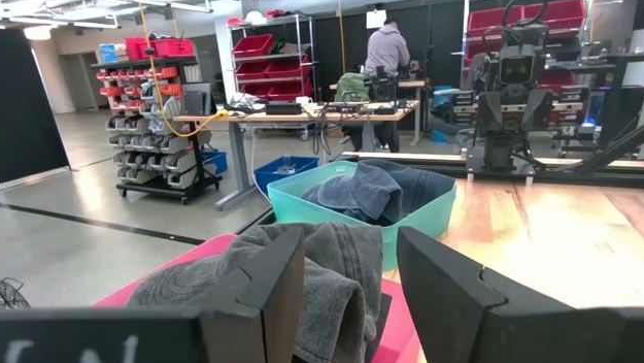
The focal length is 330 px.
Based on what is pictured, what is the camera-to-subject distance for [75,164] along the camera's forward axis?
16.167ft

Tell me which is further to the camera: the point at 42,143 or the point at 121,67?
the point at 42,143

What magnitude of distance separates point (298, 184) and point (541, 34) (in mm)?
468

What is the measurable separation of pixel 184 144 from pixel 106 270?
4.667 ft

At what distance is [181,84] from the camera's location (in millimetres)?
3033

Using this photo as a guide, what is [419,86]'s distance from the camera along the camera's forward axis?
447.2 centimetres

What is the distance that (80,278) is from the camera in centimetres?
211.3

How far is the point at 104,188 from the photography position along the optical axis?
391.2 centimetres

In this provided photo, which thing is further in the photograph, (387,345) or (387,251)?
(387,251)

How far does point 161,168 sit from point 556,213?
3359 mm

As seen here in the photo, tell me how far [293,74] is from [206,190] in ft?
8.303

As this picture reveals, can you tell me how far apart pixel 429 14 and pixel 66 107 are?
6164 millimetres

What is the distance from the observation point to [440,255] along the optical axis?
0.265 feet

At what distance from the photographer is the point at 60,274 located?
217.2 centimetres

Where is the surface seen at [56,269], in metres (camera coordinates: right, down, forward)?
(-1.816, 0.602, 2.248)

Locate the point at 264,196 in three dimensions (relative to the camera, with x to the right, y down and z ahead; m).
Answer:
(-0.571, 0.149, 3.316)

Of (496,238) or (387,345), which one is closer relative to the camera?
(387,345)

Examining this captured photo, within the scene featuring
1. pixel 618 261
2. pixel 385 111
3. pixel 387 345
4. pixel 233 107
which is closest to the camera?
pixel 387 345

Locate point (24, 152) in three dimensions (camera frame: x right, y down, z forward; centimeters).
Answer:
(-387.7, -38.2, 430.6)

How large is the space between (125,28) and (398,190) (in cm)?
677.1

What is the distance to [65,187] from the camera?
4013mm

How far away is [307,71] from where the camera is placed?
17.489ft

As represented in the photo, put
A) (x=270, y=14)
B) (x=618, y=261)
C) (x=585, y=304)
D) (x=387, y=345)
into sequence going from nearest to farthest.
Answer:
(x=387, y=345) → (x=585, y=304) → (x=618, y=261) → (x=270, y=14)
